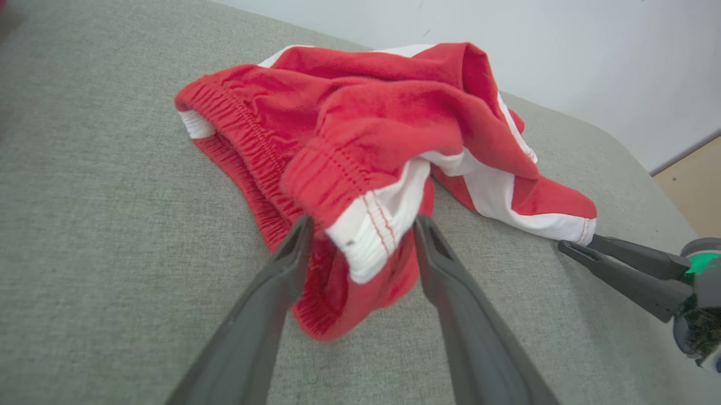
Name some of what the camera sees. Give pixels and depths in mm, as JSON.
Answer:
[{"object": "garment", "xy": [383, 124], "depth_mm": 88}]

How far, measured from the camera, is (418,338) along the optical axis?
14.1cm

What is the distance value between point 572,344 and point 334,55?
9.45 inches

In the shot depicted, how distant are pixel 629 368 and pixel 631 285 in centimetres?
7.5

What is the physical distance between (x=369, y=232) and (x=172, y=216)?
4.13 inches

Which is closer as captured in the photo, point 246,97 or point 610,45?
point 246,97

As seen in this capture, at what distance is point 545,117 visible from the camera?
38.9cm

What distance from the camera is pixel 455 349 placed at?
0.215ft

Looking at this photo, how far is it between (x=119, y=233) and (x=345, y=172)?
0.110 m

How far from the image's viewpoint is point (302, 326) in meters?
0.113

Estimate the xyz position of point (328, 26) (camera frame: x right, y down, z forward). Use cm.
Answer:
(-4.6, -26.0, 41.7)

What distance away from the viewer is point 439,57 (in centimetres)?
15.9

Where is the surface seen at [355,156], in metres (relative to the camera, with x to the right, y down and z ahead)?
(-0.001, -0.012, 0.082)

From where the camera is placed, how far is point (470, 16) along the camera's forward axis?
1.452 feet

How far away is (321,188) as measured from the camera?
76mm

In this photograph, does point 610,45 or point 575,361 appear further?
point 610,45

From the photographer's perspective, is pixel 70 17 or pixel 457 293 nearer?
pixel 457 293

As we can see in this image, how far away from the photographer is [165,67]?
7.04 inches
